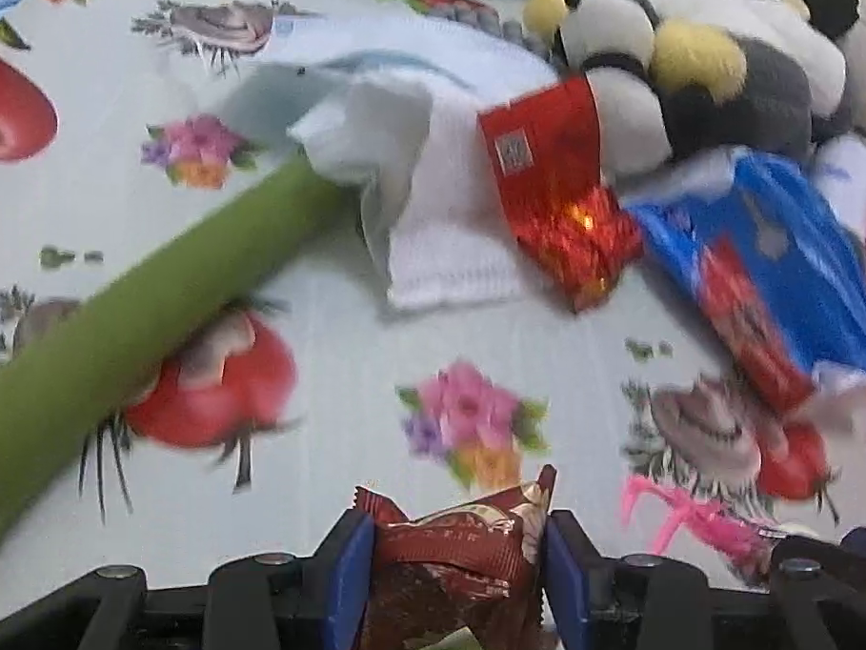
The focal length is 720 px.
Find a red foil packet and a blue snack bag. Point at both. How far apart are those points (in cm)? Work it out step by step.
Red foil packet: pixel (557, 183), depth ≈ 30.9 cm
Blue snack bag: pixel (776, 269), depth ≈ 33.6 cm
Offset in the image plane ≈ 12.2 cm
Depth offset = 33.6 − 30.9 = 2.7 cm
Total distance = √(offset in the image plane² + depth offset²) = √(12.2² + 2.7²) = 12.5 cm
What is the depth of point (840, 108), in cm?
47.9
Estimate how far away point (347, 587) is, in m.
0.108
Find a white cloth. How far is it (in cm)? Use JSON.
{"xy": [443, 221], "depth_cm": 28.6}
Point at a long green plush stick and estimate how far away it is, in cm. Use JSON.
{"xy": [81, 374], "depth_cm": 19.0}
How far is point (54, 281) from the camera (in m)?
0.233
